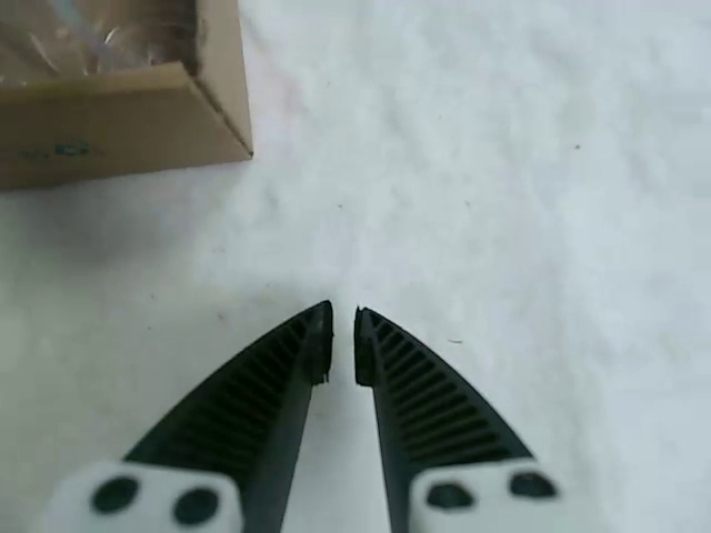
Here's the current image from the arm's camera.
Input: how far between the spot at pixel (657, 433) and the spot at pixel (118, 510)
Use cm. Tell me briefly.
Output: Just about 15.9 centimeters.
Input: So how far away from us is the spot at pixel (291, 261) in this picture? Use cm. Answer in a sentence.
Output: It's 16.9 centimeters away.
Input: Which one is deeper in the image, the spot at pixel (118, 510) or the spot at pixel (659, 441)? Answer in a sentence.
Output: The spot at pixel (659, 441) is the more distant one.
